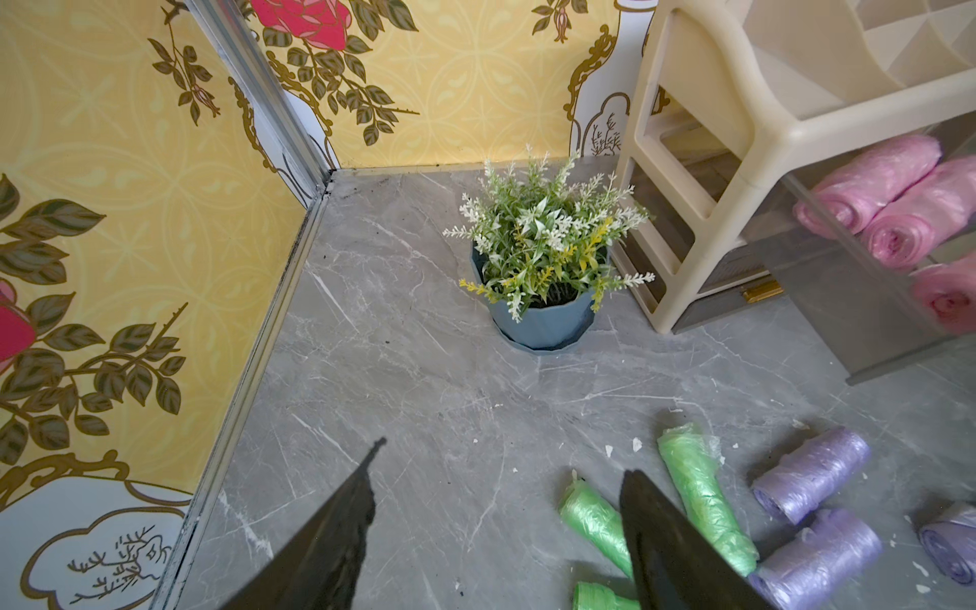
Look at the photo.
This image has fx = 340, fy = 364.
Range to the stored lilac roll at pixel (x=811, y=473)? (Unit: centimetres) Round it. It's 30 centimetres away.
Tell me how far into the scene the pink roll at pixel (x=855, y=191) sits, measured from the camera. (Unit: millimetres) 232 millimetres.
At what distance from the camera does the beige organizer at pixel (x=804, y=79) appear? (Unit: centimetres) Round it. That's 26 centimetres.
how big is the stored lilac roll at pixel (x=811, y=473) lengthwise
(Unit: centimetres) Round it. Approximately 10 centimetres.
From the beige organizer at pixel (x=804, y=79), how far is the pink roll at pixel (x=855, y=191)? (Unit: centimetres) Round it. Around 9 centimetres, point to point.
